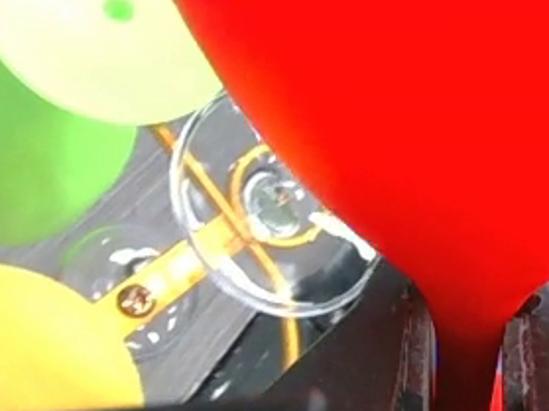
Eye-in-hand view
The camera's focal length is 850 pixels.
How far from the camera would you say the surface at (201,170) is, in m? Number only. 0.265
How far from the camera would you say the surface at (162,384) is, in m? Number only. 0.604
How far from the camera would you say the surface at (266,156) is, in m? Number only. 0.276
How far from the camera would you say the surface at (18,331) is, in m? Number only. 0.226
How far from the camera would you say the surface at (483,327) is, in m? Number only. 0.098
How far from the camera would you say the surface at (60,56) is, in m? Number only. 0.256
